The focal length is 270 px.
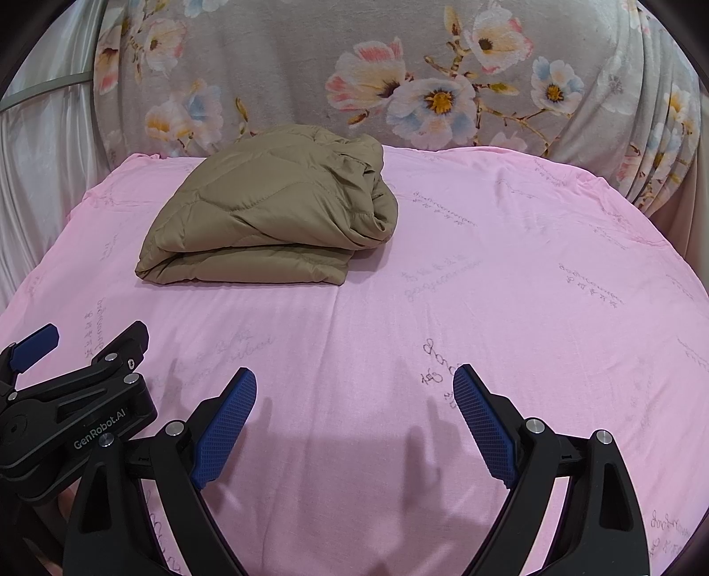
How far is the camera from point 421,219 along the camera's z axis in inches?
13.18

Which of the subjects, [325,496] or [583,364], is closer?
[325,496]

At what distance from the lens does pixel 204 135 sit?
0.545 metres

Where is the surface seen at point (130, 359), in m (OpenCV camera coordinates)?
(-0.110, 0.030, 0.098)

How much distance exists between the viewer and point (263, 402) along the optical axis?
0.491 feet

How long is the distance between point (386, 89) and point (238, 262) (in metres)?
0.527

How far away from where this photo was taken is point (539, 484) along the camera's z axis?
0.149 feet

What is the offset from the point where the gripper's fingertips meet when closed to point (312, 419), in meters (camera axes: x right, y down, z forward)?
(-0.026, 0.032, 0.014)

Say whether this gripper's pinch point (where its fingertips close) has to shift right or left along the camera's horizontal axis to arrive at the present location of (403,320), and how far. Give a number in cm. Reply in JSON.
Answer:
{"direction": "right", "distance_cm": 3.4}

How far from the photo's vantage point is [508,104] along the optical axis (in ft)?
1.490

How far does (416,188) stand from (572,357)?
33.8 centimetres

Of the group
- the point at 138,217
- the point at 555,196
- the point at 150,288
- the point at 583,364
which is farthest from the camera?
the point at 555,196

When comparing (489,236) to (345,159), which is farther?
(489,236)

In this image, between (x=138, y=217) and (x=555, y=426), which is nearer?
(x=555, y=426)

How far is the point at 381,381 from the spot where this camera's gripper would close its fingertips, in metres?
0.039

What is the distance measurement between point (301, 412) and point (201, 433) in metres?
0.084

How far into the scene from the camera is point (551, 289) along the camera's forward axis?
22.7 centimetres

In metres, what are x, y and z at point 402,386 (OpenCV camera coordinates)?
(0.028, 0.054, 0.161)

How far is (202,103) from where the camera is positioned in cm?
47.3

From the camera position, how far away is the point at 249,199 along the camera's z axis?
0.690 feet

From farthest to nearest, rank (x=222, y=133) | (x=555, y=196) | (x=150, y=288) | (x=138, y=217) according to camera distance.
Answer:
(x=222, y=133) > (x=555, y=196) > (x=138, y=217) > (x=150, y=288)

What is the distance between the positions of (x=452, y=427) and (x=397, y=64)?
25.18 inches

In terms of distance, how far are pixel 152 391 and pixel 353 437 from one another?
0.142 meters

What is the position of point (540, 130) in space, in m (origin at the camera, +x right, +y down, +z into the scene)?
(0.464, -0.422, 0.479)

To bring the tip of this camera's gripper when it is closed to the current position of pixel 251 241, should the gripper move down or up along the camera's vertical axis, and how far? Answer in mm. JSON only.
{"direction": "up", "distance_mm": 83}

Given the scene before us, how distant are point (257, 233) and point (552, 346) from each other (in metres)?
0.256

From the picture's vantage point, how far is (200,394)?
0.490ft
